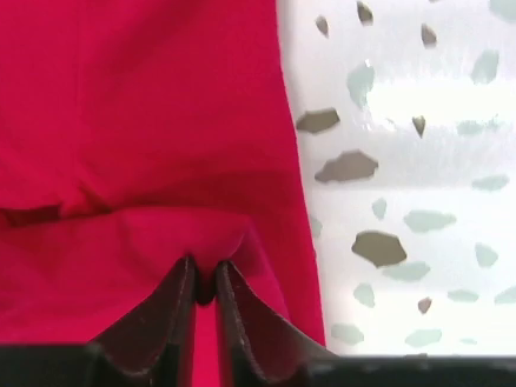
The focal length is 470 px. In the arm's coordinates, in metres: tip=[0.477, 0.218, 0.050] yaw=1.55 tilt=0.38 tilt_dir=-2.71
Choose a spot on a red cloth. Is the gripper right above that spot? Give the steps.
Red cloth: pixel (55, 119)
Spot straight below the gripper: (204, 267)
Offset right in the picture ≈ -0.056 m
Offset up in the picture ≈ 0.039 m
Picture right, in the arm's axes = (cos(yaw), sin(yaw)) = (cos(1.55), sin(1.55)) = (0.021, 1.000)
Picture up, in the arm's axes = (-sin(yaw), cos(yaw)) = (-1.000, 0.021)
Move = offset right × picture right + offset up × picture up = -0.056 × (0.021, 1.000) + 0.039 × (-1.000, 0.021) = (-0.040, -0.055) m
New position = tip + move = (0.477, 0.218) + (-0.040, -0.055) = (0.437, 0.163) m
Length of the move = √((-0.040)² + (-0.055)²) = 0.068 m
Lined up (within 0.02 m)? 0.068 ≥ 0.02, so no
